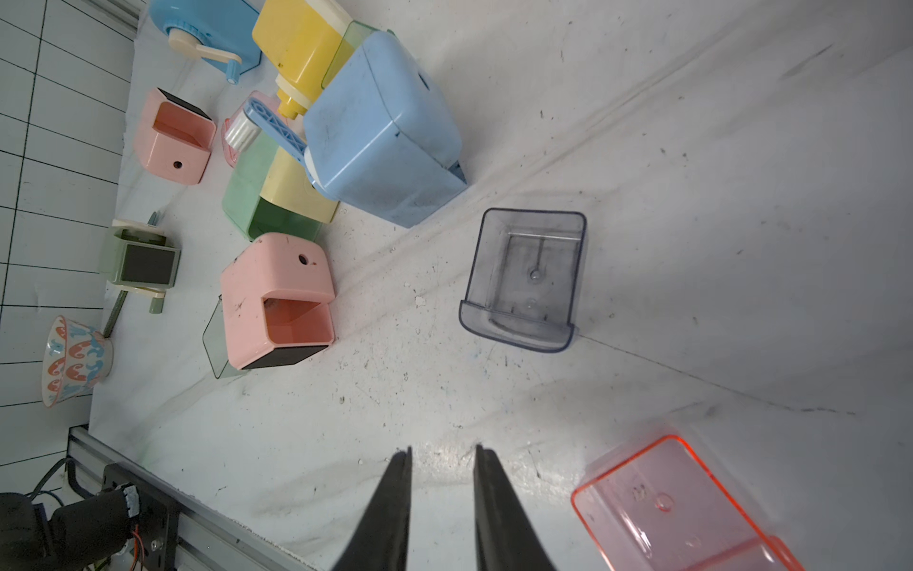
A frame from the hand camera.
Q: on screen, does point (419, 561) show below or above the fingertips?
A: below
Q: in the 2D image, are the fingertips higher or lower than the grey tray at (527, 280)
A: lower
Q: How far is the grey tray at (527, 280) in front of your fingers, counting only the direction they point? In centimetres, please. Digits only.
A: 10.0
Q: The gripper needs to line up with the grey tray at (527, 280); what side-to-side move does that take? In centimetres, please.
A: right: 4.6
